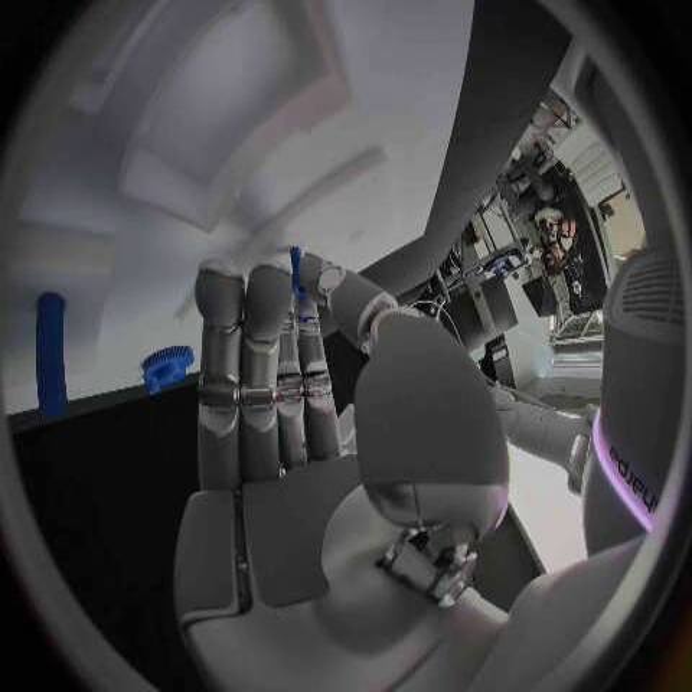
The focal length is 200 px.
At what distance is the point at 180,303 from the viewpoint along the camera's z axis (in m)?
0.115

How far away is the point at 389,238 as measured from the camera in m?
0.196

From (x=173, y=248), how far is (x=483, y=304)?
136.3 centimetres

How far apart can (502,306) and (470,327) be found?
257 mm

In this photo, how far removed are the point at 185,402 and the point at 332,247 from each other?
406 mm

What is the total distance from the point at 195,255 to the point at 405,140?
0.130m

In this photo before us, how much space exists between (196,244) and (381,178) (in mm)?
113

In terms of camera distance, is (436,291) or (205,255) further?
(436,291)

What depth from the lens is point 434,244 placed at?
285mm

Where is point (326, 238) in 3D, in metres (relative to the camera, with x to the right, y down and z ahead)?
(-0.010, -0.064, 0.139)

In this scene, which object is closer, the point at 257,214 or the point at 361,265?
the point at 257,214

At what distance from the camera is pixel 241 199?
7.7 cm

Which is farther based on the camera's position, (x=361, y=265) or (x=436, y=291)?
(x=436, y=291)

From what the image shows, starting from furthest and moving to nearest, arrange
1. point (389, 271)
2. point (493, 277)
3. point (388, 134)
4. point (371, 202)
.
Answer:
1. point (493, 277)
2. point (389, 271)
3. point (371, 202)
4. point (388, 134)

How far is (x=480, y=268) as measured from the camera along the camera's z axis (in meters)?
1.023

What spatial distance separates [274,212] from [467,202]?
22.8 cm

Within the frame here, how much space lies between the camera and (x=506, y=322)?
100.0cm

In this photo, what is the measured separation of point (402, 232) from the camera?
0.635 feet

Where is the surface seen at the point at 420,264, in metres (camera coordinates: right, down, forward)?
(0.166, -0.132, 0.369)

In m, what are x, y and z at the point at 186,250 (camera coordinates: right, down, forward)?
(-0.084, -0.041, 0.081)

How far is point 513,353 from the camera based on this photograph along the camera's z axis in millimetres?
2612

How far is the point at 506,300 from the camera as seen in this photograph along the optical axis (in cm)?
98.8

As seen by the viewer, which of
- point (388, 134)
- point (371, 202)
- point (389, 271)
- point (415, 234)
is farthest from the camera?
point (389, 271)
